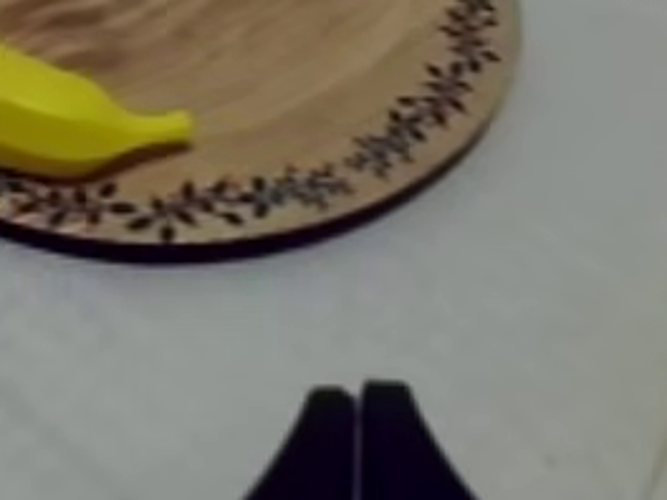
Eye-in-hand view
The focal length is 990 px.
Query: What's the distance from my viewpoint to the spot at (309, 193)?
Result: The camera is 32.3cm from the spot at (309, 193).
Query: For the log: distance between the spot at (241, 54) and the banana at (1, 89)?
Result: Close to 10.6cm.
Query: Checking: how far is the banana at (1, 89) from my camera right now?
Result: 29.2cm, roughly.
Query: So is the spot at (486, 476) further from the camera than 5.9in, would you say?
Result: Yes.
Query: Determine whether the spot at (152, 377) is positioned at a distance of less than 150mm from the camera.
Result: No.
